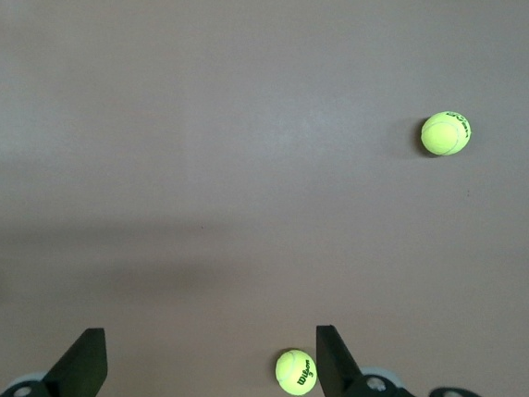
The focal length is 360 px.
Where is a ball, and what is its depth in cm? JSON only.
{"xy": [446, 130], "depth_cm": 52.3}
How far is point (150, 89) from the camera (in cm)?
58.5
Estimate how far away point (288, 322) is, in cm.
61.8
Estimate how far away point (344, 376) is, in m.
0.11
